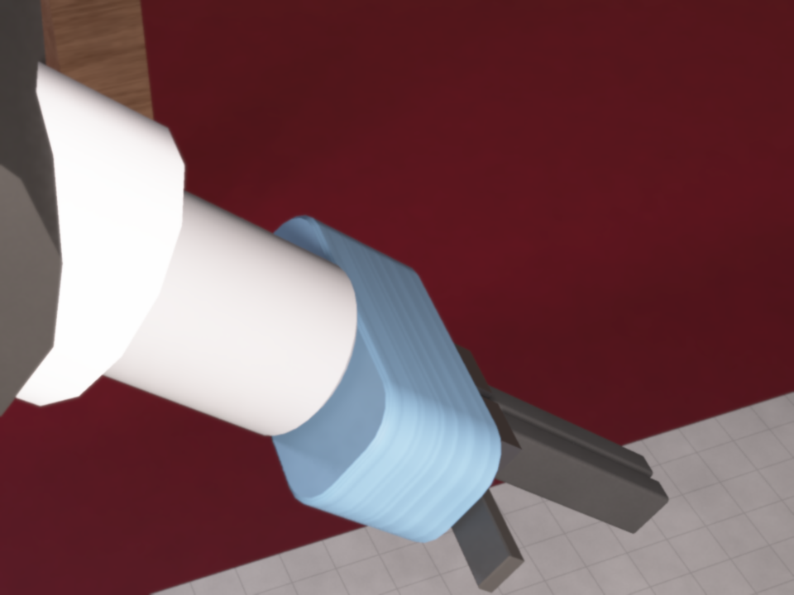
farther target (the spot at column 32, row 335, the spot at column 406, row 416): the spot at column 406, row 416
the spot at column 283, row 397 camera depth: 15.0 in
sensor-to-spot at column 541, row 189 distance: 103.6 in
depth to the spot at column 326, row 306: 15.1 in
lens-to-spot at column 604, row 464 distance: 18.7 in
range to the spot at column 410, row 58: 116.5 in
